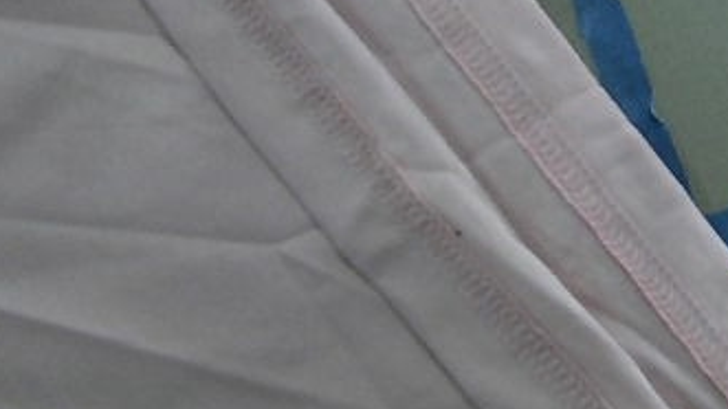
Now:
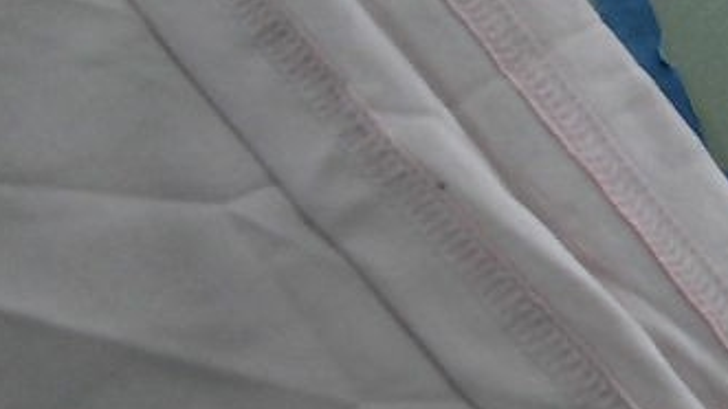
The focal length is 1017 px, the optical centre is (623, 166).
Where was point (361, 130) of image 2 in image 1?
[390, 184]
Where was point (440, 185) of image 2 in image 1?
[458, 228]
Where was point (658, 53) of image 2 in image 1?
[649, 109]
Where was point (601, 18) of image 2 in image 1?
[598, 78]
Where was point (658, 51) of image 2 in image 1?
[649, 107]
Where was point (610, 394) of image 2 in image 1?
out of view
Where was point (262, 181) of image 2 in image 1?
[307, 225]
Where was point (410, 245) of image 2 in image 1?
[432, 280]
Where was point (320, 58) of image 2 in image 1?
[354, 116]
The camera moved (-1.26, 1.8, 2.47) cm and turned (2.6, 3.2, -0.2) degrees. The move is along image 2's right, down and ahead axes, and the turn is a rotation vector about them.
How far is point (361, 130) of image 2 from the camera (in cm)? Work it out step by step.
Same point in image 1: (390, 184)
Lens distortion: small
Corrected for the turn = (390, 184) rotated by (-2.6, -3.2, 0.2) degrees = (329, 230)
Disparity in y = 230 - 130 = 100 px
Pixels from centre = 230 - 166 = 64 px
Depth = (focal length * move down - pixels from centre * move ahead) / disparity = (1017 * 1.8 - 64 * 2.47) / 100 = (1830.6 - 158.08) / 100 = 1672.52 / 100 = 16.7 cm
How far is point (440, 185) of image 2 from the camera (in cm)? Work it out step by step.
Same point in image 1: (458, 228)
Lens distortion: small
Corrected for the turn = (458, 228) rotated by (-2.6, -3.2, 0.2) degrees = (398, 275)
Disparity in y = 275 - 185 = 90 px
Pixels from centre = 275 - 166 = 109 px
Depth = (focal length * move down - pixels from centre * move ahead) / disparity = (1017 * 1.8 - 109 * 2.47) / 90 = (1830.6 - 269.23) / 90 = 1561.37 / 90 = 17.3 cm
